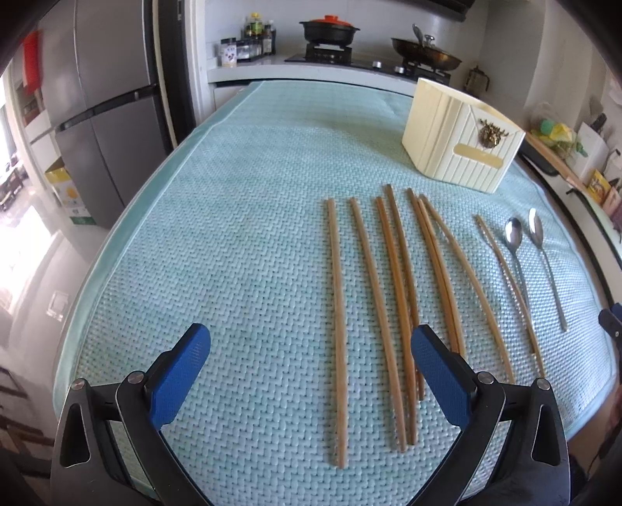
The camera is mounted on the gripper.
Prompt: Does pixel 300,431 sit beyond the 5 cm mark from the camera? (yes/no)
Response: Yes.

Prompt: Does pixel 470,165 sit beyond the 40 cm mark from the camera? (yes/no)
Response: No.

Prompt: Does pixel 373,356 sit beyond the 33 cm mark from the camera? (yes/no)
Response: No.

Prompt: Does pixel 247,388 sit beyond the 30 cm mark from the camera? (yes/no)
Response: No.

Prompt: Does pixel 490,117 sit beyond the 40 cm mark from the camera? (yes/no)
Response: No.

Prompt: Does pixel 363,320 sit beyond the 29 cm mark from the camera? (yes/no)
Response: No.

